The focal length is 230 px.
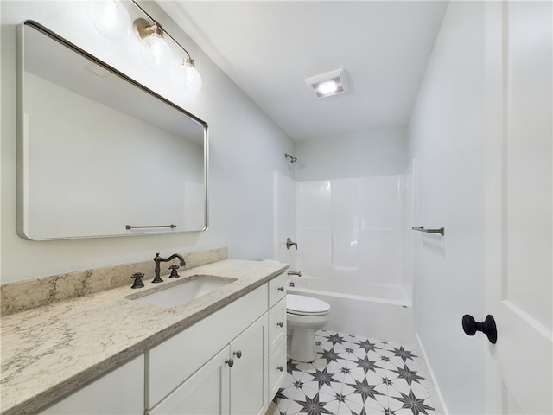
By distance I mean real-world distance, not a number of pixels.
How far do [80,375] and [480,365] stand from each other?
127cm

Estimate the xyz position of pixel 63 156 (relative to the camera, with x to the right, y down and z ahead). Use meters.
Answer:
(-0.81, -0.20, 0.88)

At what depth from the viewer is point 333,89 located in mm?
2010

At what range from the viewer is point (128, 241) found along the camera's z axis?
3.64 feet

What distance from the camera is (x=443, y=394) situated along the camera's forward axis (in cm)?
135

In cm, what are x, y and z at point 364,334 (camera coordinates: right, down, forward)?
(89, 129, 236)

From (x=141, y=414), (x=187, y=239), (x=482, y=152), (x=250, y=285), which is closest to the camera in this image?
(x=141, y=414)

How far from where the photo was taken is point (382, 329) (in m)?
2.29

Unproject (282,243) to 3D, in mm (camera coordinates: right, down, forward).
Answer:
(79, 435, 2799)

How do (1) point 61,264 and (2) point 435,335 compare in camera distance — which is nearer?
(1) point 61,264

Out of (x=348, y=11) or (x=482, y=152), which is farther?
(x=348, y=11)

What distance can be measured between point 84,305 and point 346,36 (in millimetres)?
1908

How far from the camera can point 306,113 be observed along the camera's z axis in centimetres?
250

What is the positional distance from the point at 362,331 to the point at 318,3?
106 inches

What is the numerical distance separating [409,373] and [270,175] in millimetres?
2128

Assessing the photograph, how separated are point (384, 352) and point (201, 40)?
288 centimetres

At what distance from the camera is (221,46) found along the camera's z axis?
155 cm

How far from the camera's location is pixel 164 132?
1.33m

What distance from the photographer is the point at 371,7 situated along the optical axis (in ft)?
4.08

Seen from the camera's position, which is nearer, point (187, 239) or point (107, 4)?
point (107, 4)

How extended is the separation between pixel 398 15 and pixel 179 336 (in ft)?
6.12

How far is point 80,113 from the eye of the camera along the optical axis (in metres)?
0.94

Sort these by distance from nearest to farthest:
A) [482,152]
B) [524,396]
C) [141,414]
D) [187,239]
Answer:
[524,396] → [141,414] → [482,152] → [187,239]
